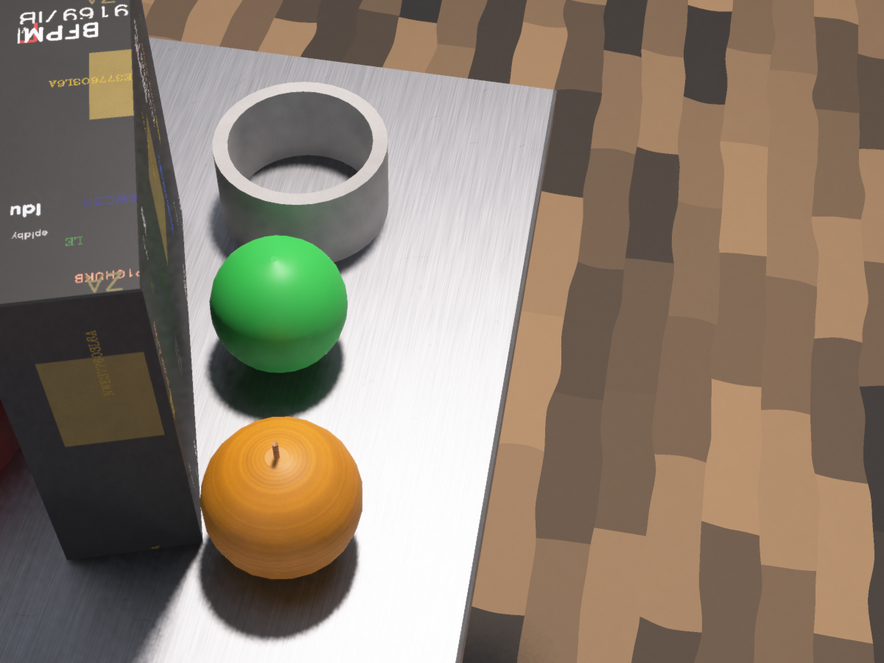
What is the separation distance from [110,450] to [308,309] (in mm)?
125

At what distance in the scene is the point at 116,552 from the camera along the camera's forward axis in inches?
23.93

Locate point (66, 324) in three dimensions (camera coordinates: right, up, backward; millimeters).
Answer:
(-133, 2, -479)

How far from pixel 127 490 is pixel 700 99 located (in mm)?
1272

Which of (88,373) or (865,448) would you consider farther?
(865,448)

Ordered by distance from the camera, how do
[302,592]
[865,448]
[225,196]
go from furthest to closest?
[865,448], [225,196], [302,592]

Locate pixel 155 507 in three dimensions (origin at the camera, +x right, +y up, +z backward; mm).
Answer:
(-124, -76, -583)

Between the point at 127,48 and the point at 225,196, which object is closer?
the point at 127,48

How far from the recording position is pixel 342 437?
0.65m

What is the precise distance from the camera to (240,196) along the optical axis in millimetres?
687

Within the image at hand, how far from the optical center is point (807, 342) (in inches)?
57.75

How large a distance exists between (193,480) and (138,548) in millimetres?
42

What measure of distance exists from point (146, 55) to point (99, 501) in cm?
20.3

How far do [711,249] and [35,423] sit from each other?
3.717ft

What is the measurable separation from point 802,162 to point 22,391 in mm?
1298

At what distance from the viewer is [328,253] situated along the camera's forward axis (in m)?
0.71

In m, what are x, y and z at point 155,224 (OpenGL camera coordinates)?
(-0.118, 0.044, -0.555)

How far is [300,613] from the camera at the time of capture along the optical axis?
59.4 cm

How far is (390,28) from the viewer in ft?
5.82

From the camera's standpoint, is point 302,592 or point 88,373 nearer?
point 88,373

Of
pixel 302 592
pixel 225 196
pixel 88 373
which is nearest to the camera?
pixel 88 373

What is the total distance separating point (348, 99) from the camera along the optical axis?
726mm

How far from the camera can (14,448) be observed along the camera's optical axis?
638 millimetres
